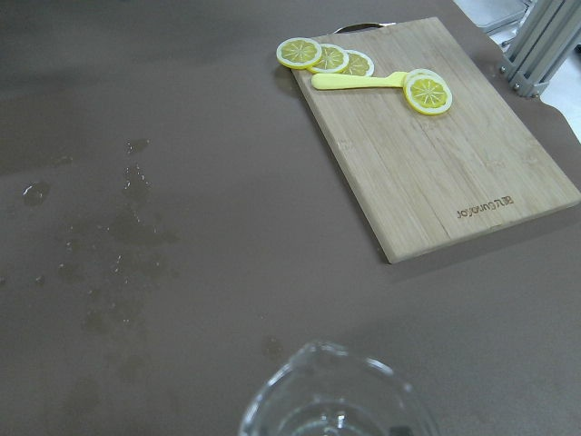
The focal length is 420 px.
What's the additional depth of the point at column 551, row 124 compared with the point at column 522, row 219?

8.8 centimetres farther.

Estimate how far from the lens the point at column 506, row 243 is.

It's 44.3 centimetres away.

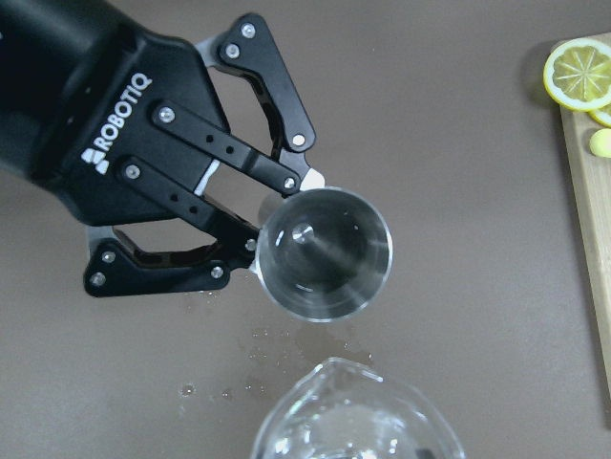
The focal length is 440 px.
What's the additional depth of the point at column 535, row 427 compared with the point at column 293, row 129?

17.3 centimetres farther.

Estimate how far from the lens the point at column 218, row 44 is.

It's 18.4 centimetres away.

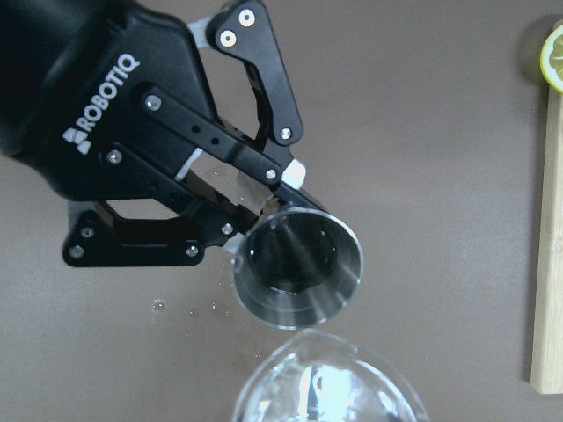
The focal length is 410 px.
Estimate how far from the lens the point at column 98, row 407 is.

It's 41.3 centimetres away.

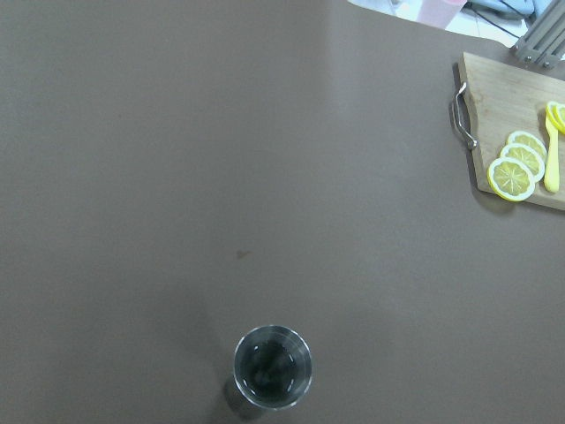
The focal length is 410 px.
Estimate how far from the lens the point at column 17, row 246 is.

It's 35.6 centimetres away.

